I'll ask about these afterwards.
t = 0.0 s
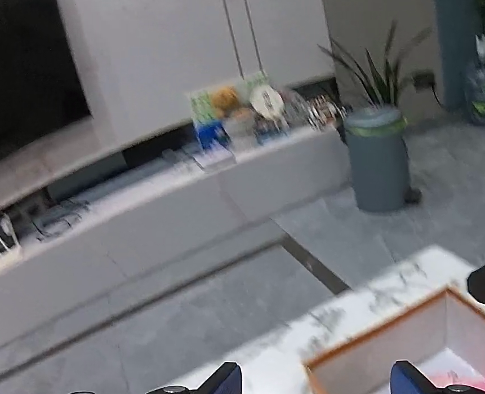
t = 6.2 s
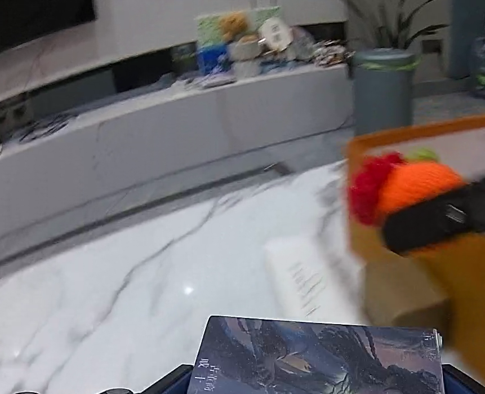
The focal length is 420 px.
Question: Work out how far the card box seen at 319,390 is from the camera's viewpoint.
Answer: Estimated at 0.11 m.

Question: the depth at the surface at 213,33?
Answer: Estimated at 1.74 m.

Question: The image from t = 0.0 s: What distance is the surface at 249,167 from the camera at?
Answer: That's 1.76 m.

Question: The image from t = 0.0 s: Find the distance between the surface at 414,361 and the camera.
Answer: 0.49 m, roughly.

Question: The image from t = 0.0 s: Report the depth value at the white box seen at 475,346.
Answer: Close to 0.44 m.

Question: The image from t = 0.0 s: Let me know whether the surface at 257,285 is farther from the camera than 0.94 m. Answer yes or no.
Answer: yes

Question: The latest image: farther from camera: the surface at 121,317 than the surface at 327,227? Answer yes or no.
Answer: no

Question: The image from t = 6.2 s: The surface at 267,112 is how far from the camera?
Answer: About 1.74 m from the camera.

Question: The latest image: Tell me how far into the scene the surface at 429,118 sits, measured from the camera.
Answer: Roughly 1.92 m from the viewpoint.

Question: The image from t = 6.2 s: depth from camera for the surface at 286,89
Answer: Around 1.73 m.

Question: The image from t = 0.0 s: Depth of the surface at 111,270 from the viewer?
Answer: 1.67 m from the camera.

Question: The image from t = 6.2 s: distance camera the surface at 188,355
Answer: 0.32 m or so.

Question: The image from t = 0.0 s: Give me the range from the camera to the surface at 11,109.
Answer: About 1.49 m.

